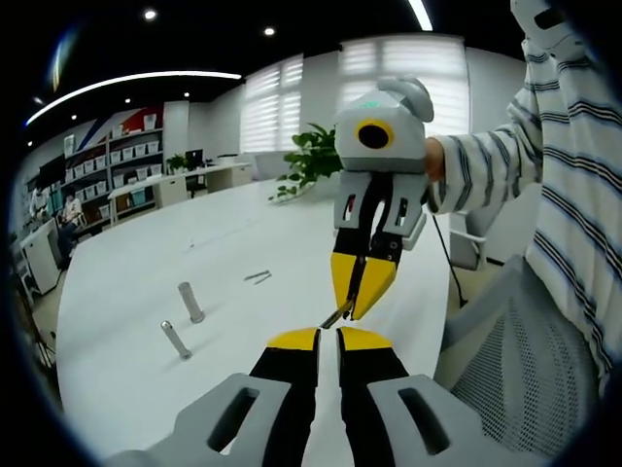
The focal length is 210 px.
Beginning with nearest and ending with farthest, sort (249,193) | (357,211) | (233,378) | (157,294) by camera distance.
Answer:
(233,378)
(357,211)
(157,294)
(249,193)

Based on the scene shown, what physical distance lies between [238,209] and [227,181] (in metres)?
2.636

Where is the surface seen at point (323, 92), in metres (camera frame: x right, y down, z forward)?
(-0.030, -2.100, 2.459)

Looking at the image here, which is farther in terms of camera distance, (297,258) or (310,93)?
(310,93)

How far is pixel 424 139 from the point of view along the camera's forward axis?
0.458ft

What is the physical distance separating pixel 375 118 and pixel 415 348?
278 millimetres

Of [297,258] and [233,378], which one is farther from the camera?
[297,258]

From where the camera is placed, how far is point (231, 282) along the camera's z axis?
1.164 ft

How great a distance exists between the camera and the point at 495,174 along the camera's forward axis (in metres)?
0.204

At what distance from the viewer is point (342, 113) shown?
0.447 feet

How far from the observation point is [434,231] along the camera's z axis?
0.642m

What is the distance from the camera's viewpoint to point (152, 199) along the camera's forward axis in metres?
3.268

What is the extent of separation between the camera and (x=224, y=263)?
411 mm

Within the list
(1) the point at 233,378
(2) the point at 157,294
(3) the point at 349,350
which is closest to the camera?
(1) the point at 233,378

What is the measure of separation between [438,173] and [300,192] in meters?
0.718

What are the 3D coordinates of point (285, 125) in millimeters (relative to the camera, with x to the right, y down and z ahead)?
(-664, -1870, 3017)

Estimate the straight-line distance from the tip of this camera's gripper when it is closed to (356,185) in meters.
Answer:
0.126

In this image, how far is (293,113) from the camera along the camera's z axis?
2859 mm

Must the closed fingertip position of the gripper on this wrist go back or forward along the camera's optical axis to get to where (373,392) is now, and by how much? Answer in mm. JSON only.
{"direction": "back", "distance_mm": 64}

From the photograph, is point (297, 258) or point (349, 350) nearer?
point (349, 350)

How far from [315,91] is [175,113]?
3756mm

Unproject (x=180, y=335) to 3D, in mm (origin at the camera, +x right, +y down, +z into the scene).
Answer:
(-215, 145, 224)

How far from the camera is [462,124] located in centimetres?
168.8

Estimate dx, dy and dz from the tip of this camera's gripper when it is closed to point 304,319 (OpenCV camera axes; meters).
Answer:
(-0.034, 0.063, 0.173)

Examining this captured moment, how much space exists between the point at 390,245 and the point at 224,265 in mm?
376

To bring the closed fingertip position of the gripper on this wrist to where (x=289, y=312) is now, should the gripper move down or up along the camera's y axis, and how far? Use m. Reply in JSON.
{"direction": "down", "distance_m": 0.058}

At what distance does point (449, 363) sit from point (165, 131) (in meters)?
5.720
